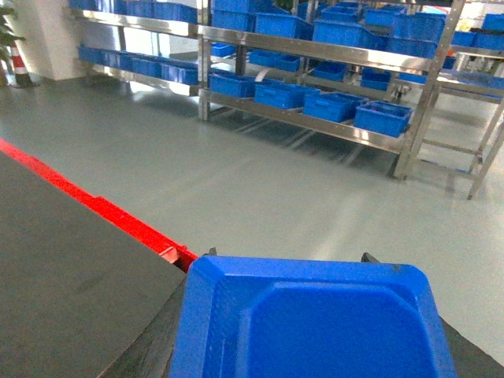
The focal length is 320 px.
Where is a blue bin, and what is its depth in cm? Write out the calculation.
Position in the image: (264, 318)
Opposite edges: (180, 316), (439, 316)
Size in pixels = 439 − 180 = 259 px
Actual size ≈ 5.5 cm
Depth = focal length × actual size ÷ size in pixels = 320 × 5.5 ÷ 259 = 6.8 cm
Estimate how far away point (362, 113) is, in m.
2.415
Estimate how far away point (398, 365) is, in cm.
6.0
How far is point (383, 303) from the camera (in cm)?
6.4
